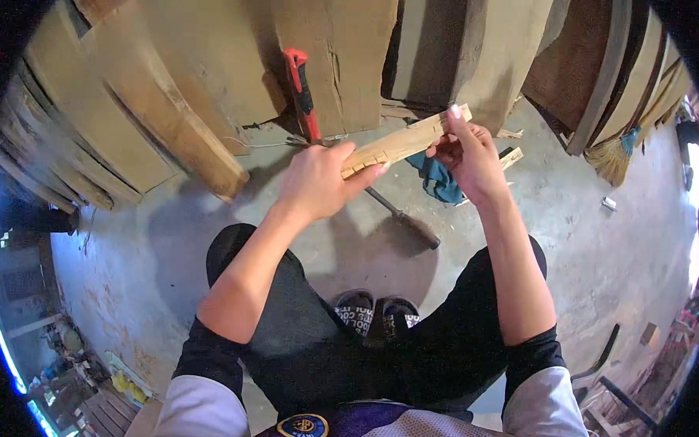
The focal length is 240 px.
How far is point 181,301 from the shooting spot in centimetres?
75.7

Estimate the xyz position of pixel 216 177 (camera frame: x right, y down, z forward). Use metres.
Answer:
(-0.352, -0.109, 0.560)

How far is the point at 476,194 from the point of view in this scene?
0.268 m

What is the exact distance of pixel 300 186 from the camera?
10.88 inches

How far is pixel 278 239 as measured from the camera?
28.1 centimetres

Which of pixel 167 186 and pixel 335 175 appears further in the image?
pixel 167 186

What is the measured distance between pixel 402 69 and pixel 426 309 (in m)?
0.667

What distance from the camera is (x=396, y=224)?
0.661 m

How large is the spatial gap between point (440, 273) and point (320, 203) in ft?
1.693

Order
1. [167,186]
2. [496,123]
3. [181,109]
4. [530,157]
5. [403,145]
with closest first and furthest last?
[403,145] < [181,109] < [496,123] < [530,157] < [167,186]

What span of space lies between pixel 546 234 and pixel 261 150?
0.974 metres

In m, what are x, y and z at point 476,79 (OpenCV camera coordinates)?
(0.277, -0.306, 0.409)

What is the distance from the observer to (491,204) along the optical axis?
9.96 inches

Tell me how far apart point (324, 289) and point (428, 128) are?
1.844 feet

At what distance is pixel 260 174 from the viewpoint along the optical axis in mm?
719

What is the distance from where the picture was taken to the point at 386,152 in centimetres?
28.1

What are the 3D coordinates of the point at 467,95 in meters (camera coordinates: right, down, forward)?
(0.274, -0.289, 0.462)

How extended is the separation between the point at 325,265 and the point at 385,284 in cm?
18.4

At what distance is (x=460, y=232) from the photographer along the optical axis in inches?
25.43

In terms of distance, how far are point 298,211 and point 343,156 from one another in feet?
0.274

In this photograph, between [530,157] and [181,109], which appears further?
[530,157]

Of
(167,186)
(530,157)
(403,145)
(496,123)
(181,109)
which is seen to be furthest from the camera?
(167,186)
